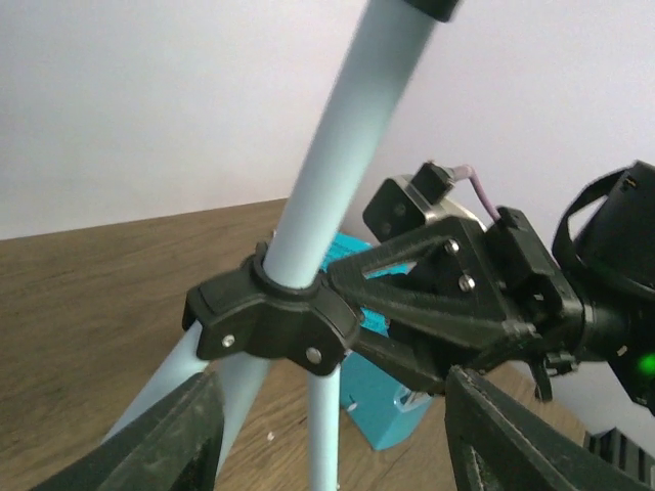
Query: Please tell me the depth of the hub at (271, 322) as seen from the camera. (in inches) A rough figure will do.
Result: ~5 in
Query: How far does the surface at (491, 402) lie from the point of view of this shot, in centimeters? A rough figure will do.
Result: ~7 cm
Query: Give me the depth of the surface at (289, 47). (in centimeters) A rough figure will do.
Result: ~64 cm
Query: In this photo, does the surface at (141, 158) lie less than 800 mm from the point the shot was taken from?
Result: yep
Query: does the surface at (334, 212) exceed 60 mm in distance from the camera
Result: yep
